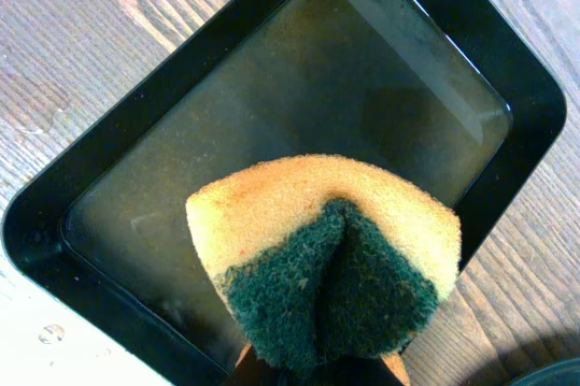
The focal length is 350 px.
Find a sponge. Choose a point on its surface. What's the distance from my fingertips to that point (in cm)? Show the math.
Where the fingertips would meet: pixel (308, 317), depth ≈ 9.5 cm
Sponge: pixel (326, 242), depth ≈ 6.5 cm
Ahead = object depth - fingertip depth = 6.5 - 9.5 = -3.0 cm
Right of the fingertips ≈ 0.4 cm
Down from the fingertips ≈ -2.5 cm
Total distance = √(ahead² + right² + down²) = √((-3.0)² + 0.4² + (-2.5)²) = 3.9 cm
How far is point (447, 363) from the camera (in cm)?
23.9
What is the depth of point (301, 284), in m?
0.064
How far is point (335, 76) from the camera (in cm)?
22.2
